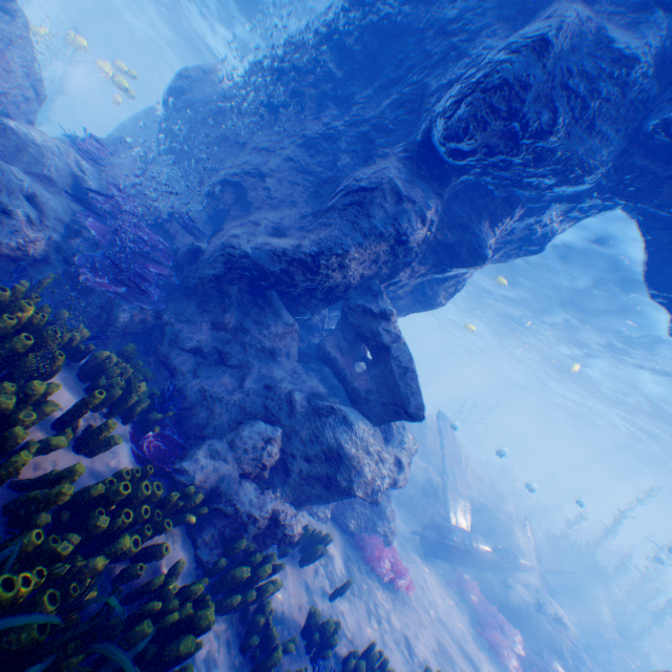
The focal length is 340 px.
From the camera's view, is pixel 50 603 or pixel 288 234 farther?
pixel 288 234

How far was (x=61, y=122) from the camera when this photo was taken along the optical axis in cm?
3072

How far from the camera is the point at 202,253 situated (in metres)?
7.62

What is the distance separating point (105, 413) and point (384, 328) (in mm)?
5109

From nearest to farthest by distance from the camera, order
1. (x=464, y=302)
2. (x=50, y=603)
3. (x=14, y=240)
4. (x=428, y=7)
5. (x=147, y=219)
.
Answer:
(x=50, y=603), (x=14, y=240), (x=428, y=7), (x=147, y=219), (x=464, y=302)

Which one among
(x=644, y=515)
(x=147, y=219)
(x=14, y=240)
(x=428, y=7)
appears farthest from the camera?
(x=644, y=515)

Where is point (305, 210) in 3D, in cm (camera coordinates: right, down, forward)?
(-74, -299, 800)

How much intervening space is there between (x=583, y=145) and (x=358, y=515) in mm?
9640

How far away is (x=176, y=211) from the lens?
896cm

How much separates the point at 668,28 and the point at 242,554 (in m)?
10.7

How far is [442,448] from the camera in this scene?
17.4 meters

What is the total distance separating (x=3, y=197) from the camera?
5.33 meters

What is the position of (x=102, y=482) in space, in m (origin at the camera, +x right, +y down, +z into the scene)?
(-2.53, 1.59, 3.64)

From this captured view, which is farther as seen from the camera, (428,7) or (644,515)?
(644,515)

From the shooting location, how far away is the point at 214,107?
10.5 meters

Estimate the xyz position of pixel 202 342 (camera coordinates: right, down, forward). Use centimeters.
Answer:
(-281, 14, 705)

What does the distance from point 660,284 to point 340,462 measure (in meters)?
8.24

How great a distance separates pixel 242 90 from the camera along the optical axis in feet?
32.5

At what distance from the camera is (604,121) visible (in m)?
5.72

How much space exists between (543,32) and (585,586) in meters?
27.6

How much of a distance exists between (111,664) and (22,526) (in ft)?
4.66

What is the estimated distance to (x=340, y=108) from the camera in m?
8.61

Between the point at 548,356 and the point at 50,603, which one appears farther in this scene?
the point at 548,356
